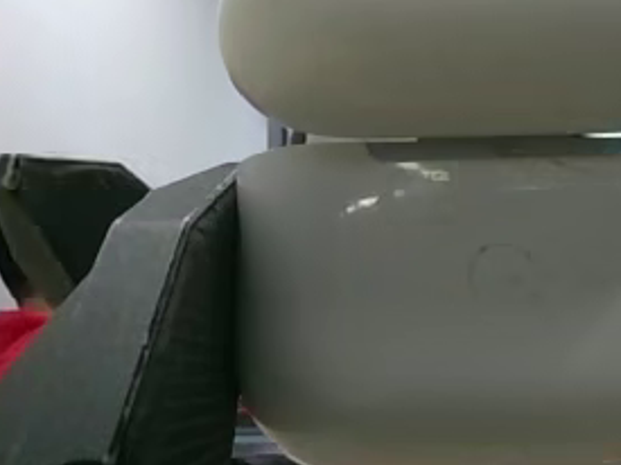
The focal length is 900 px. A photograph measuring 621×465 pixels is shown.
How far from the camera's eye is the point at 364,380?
0.285 ft

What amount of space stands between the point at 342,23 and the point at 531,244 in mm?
28

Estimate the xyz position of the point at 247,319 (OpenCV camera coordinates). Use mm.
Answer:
(-6, 9, 93)

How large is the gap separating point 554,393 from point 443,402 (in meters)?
0.010

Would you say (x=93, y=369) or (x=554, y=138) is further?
(x=554, y=138)

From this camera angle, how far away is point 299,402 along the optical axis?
3.49 inches

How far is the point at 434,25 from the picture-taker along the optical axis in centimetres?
8.0

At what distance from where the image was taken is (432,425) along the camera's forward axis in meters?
0.086

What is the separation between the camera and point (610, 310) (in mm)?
83

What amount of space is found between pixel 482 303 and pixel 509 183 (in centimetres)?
1.2

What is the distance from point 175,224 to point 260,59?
0.058 feet

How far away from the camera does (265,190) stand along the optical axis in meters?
0.094

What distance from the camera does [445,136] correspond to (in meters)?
0.089

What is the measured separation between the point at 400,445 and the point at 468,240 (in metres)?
0.020

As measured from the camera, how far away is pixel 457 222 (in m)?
0.087

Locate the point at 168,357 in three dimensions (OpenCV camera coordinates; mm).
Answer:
(-11, 10, 72)

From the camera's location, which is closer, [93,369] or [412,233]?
[93,369]

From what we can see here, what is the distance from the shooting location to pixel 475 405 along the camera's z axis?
0.278 feet

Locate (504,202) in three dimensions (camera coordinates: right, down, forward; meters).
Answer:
(0.019, -0.003, 0.087)
